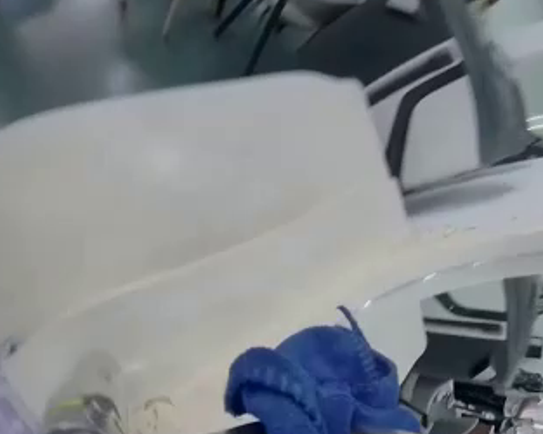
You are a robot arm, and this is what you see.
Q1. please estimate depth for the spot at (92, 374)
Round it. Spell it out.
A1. Nine inches.

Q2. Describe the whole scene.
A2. A bunched blue cloth sits at the bottom of the view, in front of a large, smooth, off-white surface. Something clear and shiny is at the lower left, and dark and metallic parts are visible on the right. The background at the top is blurry, with a dark greenish floor and what look like thin furniture legs.

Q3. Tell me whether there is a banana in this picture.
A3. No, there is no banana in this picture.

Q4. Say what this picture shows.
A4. It shows a crumpled blue cloth near a smooth white surface, with dark and metallic parts on the right and a blurry room behind.

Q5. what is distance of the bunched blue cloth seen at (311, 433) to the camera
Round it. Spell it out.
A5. Three inches.

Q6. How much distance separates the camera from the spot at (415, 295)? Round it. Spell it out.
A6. Twelve inches.

